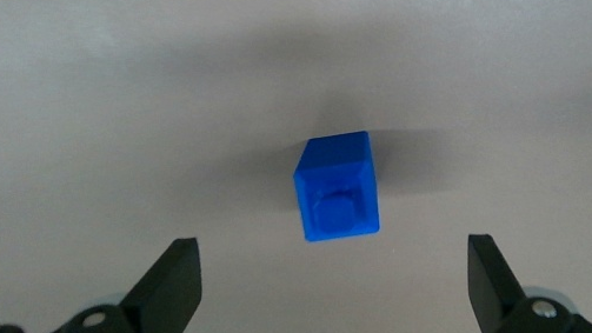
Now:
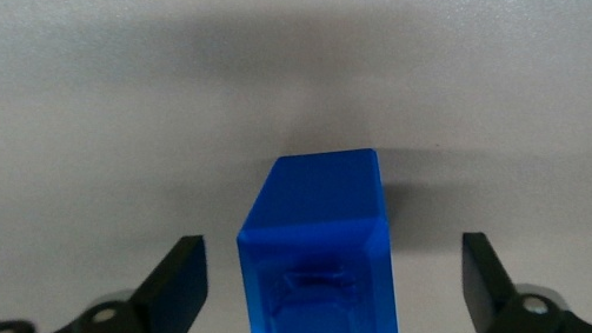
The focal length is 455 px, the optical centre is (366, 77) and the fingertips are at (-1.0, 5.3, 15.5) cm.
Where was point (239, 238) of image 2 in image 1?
[293, 173]
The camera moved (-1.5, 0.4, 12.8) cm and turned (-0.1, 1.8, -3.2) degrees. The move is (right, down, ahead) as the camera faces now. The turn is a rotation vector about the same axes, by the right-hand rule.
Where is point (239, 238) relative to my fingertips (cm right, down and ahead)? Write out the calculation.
Match in image 1: (293, 173)
Lens distortion: small
With the camera's turn undone = (293, 173) rotated by (0.1, -1.8, 3.2) degrees = (273, 168)
Shift in y = 168 - 238 = -70 px
Pixels from centre = 168 - 77 = 91 px
Depth = (focal length · move down - pixels from centre · move ahead) / shift = (455 · 0.4 - 91 · 12.8) / (-70) = (182 - 1164.8) / (-70) = -982.8 / (-70) = 14.0 cm
Right of the camera = (x - centre x) · depth / focal length = (239 - 366) · 14.0 / 455 = -3.9 cm
Down from the camera = (y - centre y) · depth / focal length = (238 - 77) · 14.0 / 455 = 5.0 cm
Offset = (right, down, depth) - fingertips = (-3.9, 5.0, 14.0) - (-1.0, 5.3, 15.5) = (-2.9, -0.3, -1.5) cm
Between the fingers? maybe
